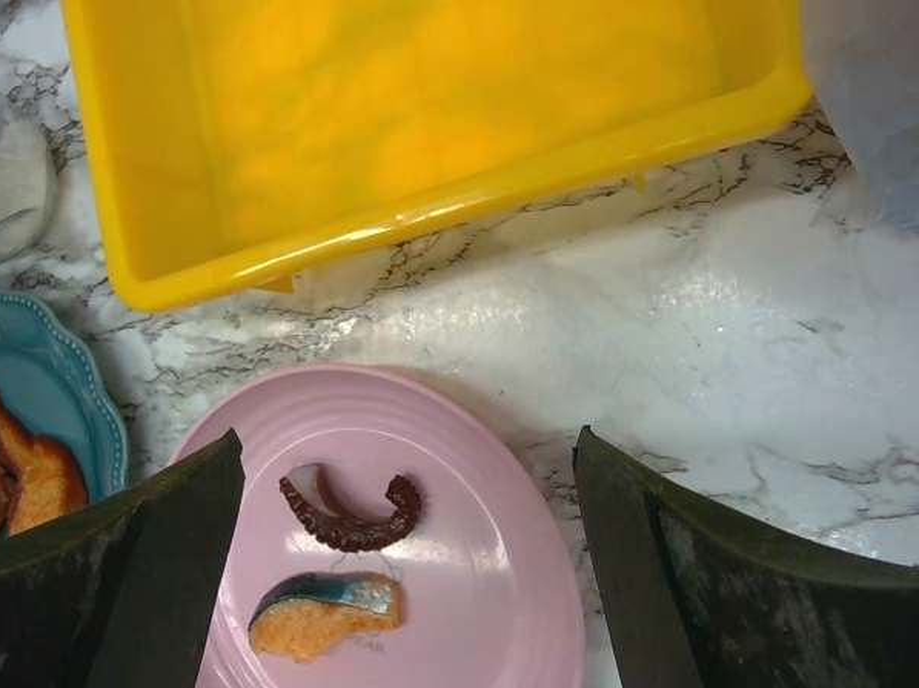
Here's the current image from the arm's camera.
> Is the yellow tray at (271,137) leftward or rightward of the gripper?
left
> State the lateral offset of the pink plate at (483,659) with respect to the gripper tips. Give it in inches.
1.1 right
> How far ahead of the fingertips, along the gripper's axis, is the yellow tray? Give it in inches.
7.1
